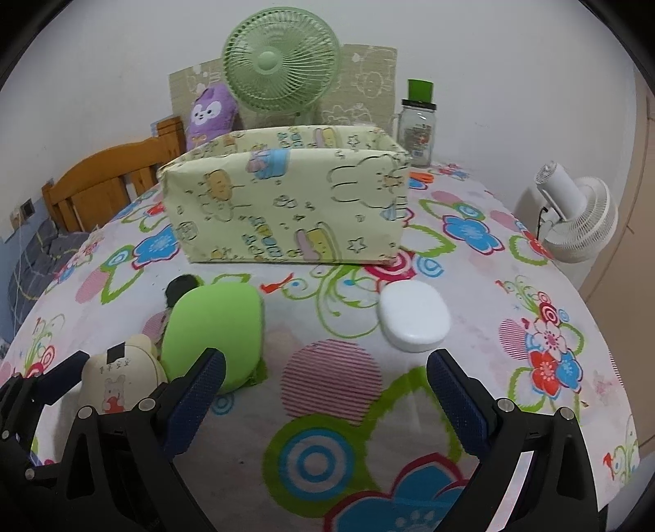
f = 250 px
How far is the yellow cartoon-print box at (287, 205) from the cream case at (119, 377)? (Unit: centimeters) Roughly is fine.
16 centimeters.
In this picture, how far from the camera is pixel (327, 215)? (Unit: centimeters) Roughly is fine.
18 centimeters.
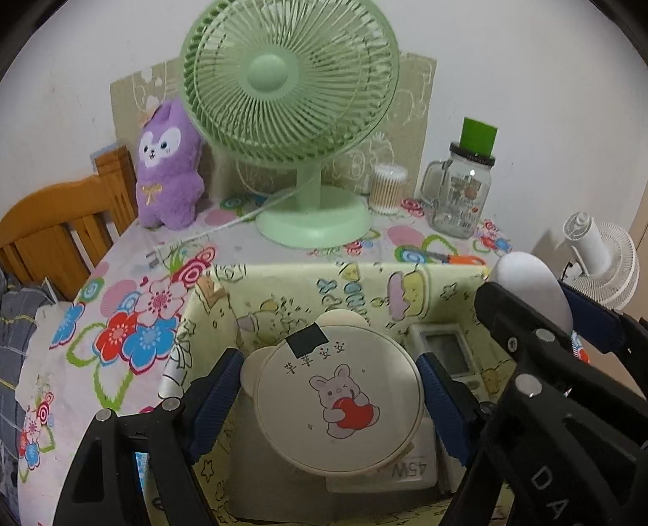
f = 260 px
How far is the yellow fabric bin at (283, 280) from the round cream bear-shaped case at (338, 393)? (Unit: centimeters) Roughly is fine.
8 centimeters.
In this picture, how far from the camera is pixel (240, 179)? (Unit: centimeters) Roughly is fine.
44 centimeters.
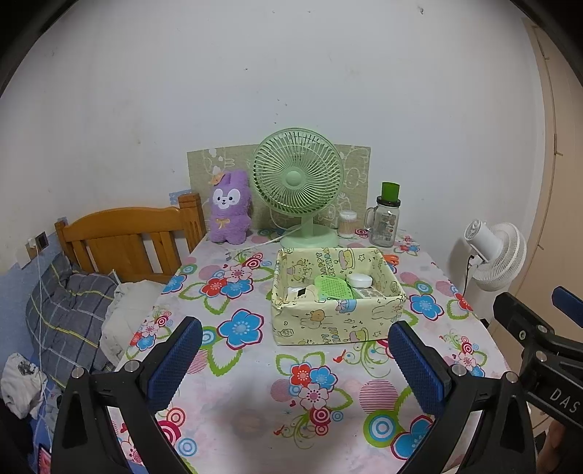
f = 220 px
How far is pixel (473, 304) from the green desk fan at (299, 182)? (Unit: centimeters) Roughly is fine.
128 centimeters.
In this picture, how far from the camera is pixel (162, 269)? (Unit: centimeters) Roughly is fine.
82 centimeters.
